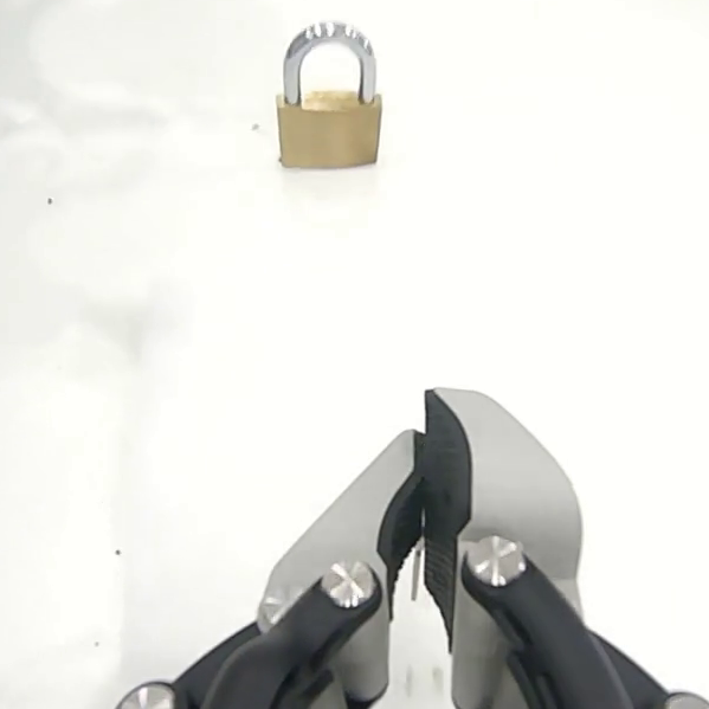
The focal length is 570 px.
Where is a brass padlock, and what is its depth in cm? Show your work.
Location: (321, 128)
Endpoints: (329, 23), (329, 167)
Apparent span = 167 − 23 = 144 px
Real span ≈ 5.7 cm
Distance from the camera = focal length × real span ÷ apparent span = 570 × 5.7 ÷ 144 = 22.6 cm
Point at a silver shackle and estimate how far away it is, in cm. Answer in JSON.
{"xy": [326, 32], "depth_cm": 21.6}
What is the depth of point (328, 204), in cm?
25.5
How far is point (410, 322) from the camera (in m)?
0.234
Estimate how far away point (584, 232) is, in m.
0.265
